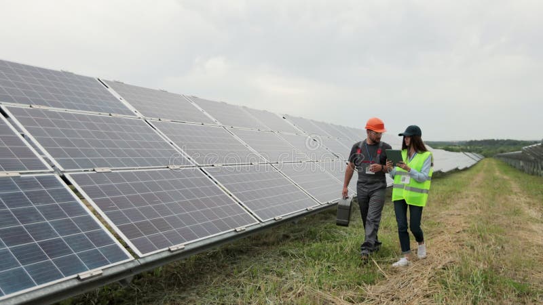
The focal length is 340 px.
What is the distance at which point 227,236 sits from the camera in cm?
514

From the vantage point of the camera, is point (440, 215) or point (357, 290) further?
point (440, 215)

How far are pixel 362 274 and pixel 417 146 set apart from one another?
2376mm

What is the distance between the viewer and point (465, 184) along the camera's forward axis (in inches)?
872

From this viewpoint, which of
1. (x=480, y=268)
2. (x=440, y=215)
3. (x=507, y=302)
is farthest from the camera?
(x=440, y=215)

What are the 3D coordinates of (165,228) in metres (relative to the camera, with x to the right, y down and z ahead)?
(-1.47, 1.05, 4.64)

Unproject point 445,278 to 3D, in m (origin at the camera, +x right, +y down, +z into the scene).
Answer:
(2.64, 1.91, 5.11)

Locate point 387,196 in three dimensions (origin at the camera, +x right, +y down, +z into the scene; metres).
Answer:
(5.32, 2.01, 15.47)

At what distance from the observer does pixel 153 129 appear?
6.85 meters

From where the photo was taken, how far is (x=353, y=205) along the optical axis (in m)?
12.2

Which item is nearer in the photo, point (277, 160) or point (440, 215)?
point (277, 160)

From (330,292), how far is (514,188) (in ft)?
74.3

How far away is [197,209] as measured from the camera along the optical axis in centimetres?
538

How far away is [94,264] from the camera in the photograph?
142 inches

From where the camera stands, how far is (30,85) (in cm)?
597

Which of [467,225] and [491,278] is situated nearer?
[491,278]

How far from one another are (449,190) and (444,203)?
4.60m

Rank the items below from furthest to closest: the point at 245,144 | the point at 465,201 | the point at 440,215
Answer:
the point at 465,201 > the point at 440,215 > the point at 245,144

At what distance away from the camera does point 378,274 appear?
18.1 ft

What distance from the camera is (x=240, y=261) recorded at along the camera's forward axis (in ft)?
19.9

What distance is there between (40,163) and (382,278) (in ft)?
17.3

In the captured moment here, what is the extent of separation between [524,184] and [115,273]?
29.3m

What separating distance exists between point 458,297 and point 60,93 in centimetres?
740
